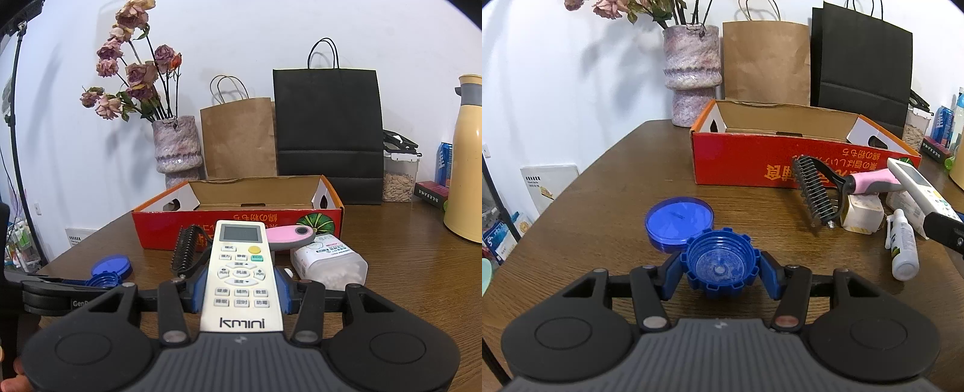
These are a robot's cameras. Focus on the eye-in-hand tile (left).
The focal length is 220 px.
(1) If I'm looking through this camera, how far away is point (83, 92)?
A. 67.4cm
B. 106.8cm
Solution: A.
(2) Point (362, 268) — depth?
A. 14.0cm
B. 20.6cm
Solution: B.
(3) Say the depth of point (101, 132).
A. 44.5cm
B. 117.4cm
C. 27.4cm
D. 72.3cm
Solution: D.
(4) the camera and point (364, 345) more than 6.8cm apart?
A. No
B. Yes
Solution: A.
